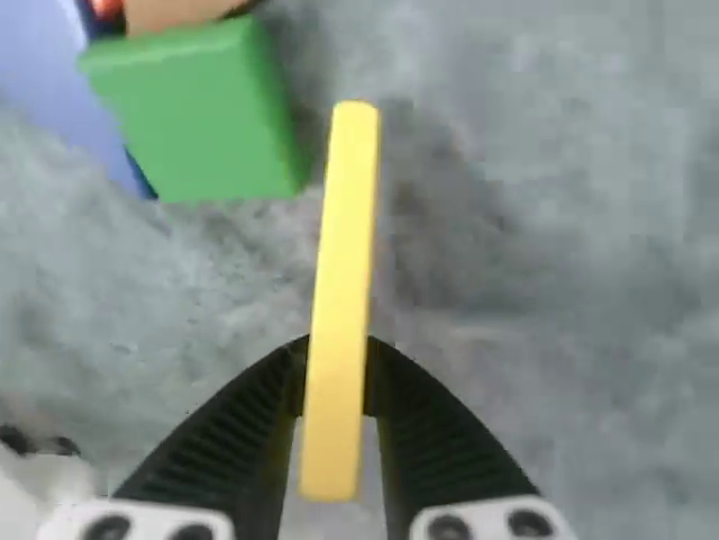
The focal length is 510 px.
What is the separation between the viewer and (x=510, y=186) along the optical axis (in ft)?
0.354

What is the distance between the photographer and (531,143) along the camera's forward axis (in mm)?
103

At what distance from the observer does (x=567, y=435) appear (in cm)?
14.1

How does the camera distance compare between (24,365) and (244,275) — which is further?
(24,365)

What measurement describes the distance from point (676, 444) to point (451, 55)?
4.54 inches

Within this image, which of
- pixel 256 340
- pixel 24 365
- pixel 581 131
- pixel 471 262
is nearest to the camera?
pixel 581 131

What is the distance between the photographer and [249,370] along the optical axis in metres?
0.108

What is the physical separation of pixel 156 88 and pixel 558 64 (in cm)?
7.5

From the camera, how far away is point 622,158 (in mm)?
100

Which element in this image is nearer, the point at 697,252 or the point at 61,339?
the point at 697,252

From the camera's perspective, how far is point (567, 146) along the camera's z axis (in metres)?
0.101

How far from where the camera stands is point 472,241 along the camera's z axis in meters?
0.117

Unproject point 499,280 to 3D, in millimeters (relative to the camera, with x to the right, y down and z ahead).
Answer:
(34, 4, 121)

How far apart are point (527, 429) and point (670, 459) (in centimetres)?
3.8

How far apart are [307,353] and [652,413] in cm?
9.0

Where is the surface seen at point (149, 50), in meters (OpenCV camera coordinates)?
(-0.037, -0.039, 0.094)

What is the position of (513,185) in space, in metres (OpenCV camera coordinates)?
(0.034, -0.017, 0.108)

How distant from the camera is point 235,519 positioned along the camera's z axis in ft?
0.247

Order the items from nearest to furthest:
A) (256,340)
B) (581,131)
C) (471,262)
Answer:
(581,131), (471,262), (256,340)

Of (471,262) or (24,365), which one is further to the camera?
(24,365)

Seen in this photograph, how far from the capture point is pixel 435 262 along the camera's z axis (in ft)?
0.398

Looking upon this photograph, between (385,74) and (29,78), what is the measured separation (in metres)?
0.075

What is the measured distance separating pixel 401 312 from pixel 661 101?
0.071m
